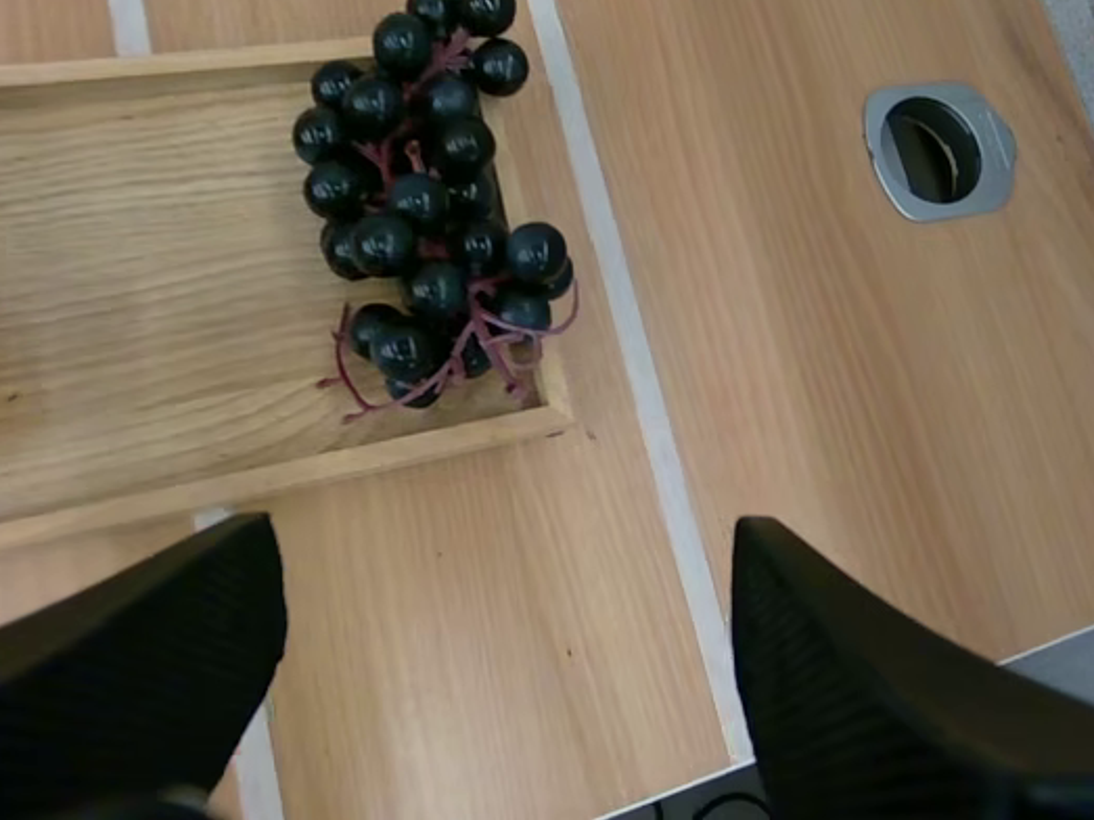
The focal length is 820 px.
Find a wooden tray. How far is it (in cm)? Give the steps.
Position in the image: (134, 300)
Opposite edges: (163, 58), (249, 499)
Span in pixels = sqrt((249 - 163)**2 + (499 - 58)**2) = 449 px
Real span ~ 15.9 cm
Distance from the camera = focal length * real span / span in pixels = 820 * 15.9 / 449 = 29.0 cm
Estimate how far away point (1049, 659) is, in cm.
39.8
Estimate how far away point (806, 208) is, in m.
0.36
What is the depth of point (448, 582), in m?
0.29
